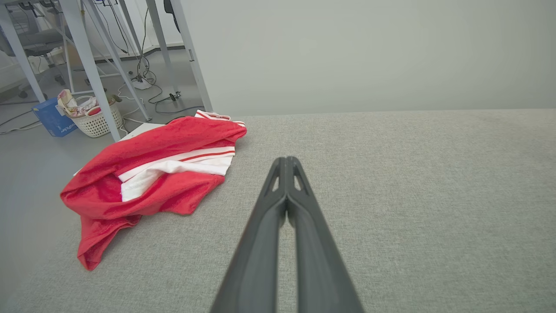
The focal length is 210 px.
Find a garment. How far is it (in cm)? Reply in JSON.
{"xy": [151, 175], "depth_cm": 26.2}
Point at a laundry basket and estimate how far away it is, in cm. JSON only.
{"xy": [91, 124], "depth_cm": 112.3}
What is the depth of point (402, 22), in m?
0.508
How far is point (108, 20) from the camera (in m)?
2.089
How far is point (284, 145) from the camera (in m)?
0.354
